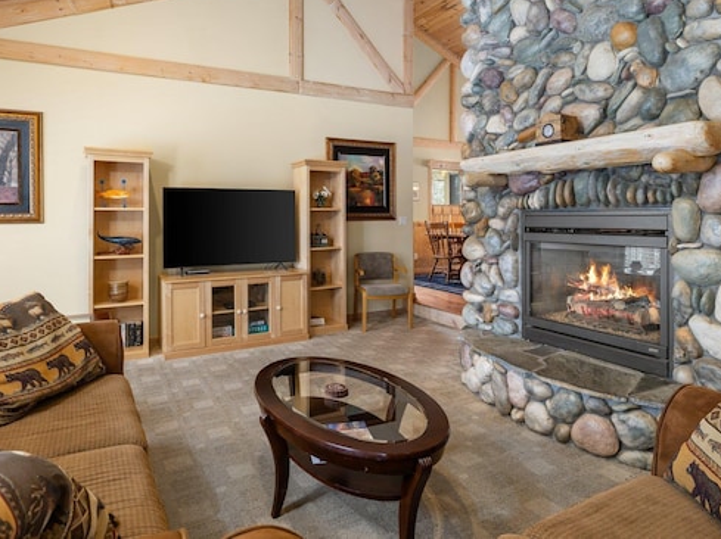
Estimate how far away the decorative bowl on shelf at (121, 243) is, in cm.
419.5
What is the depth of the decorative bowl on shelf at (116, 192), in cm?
427.3
